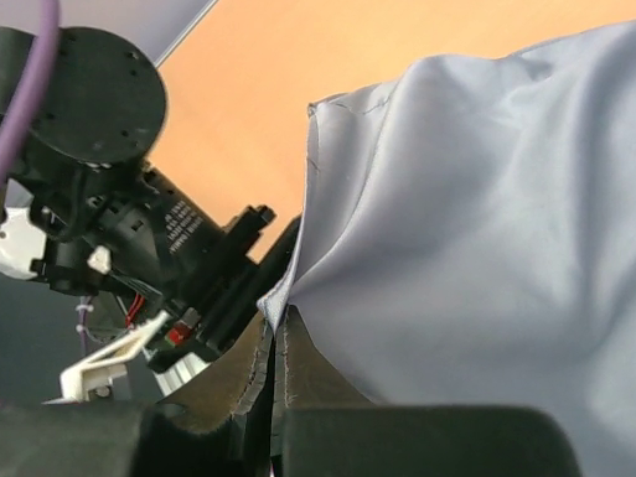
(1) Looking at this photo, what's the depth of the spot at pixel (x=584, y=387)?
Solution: The camera is 24.5 cm from the spot at pixel (x=584, y=387).
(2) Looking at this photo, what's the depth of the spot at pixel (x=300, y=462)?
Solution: The camera is 3.1 cm from the spot at pixel (x=300, y=462).
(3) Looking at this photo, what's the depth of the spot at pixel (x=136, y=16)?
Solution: The camera is 65.5 cm from the spot at pixel (x=136, y=16).
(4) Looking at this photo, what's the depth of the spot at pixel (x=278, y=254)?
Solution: The camera is 26.0 cm from the spot at pixel (x=278, y=254).
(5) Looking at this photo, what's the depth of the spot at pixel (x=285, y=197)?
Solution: The camera is 53.0 cm from the spot at pixel (x=285, y=197).
